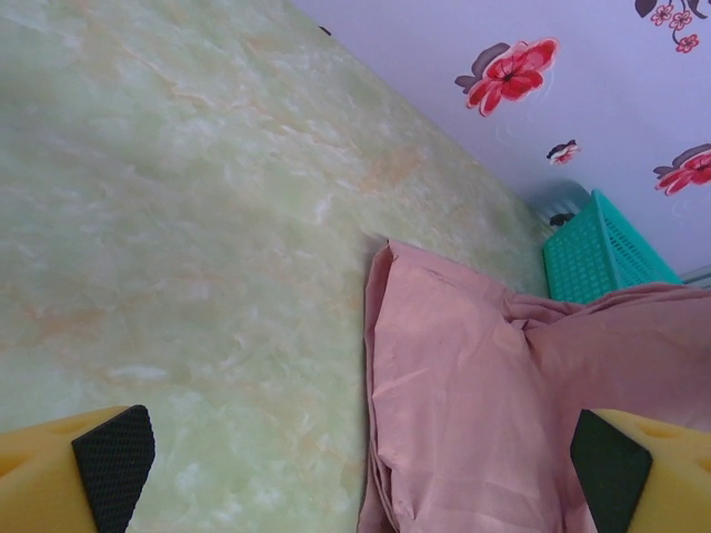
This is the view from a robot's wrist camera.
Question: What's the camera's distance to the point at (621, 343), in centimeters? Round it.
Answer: 40

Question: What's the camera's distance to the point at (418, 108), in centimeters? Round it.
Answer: 58

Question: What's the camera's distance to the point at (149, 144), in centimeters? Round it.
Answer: 30

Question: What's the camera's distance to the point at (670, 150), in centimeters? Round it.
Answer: 60

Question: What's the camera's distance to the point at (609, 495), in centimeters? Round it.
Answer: 8

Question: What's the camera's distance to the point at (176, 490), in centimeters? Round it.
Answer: 23

